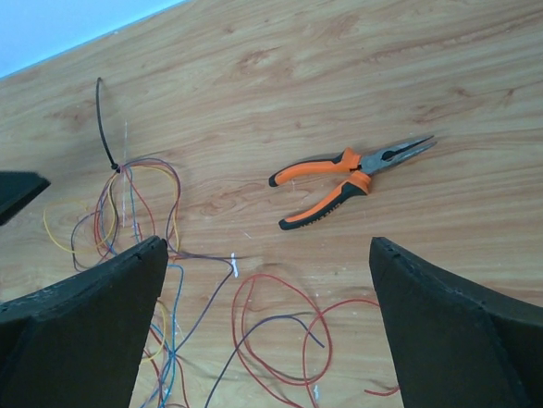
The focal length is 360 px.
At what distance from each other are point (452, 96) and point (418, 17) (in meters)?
0.105

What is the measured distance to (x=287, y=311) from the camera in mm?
340

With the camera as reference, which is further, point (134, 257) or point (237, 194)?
point (237, 194)

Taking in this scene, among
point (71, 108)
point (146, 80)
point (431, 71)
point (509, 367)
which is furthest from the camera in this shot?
point (71, 108)

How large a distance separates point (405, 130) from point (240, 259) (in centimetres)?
20.8

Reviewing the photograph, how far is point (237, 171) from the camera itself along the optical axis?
411 mm

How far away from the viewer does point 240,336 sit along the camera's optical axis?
1.153ft

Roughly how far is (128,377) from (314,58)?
38.6cm

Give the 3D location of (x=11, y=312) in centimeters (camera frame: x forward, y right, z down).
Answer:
(7.1, -5.2, 2.2)

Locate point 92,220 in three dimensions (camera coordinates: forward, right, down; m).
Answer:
(0.487, -0.244, 0.023)

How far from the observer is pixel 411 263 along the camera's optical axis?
0.368ft

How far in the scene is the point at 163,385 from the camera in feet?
1.214

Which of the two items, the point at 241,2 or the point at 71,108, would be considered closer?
the point at 241,2

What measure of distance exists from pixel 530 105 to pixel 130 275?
1.130 ft

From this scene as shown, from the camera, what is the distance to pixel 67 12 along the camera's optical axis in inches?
23.41

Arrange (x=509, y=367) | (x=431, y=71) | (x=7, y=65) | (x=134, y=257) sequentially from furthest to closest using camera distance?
(x=7, y=65) > (x=431, y=71) > (x=134, y=257) > (x=509, y=367)

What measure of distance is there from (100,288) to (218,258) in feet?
0.971

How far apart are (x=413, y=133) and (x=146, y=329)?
0.979 ft

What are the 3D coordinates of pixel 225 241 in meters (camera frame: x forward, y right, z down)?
(0.390, -0.050, 0.040)

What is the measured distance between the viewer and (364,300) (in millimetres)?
301

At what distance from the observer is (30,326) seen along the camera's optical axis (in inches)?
2.61

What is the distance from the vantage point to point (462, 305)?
81 millimetres
